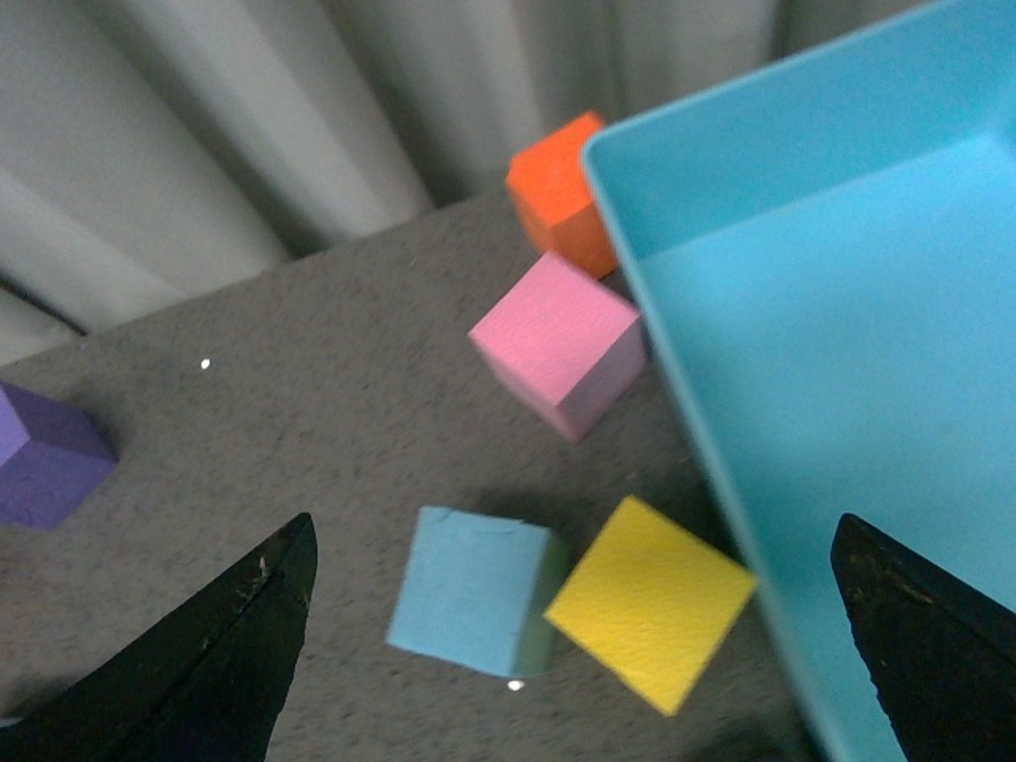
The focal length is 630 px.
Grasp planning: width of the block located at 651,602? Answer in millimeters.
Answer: 58 millimeters
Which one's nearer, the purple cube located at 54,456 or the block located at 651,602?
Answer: the block
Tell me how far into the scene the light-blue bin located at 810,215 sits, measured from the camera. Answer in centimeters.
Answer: 35.7 centimeters
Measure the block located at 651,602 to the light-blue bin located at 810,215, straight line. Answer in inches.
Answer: 9.7 inches
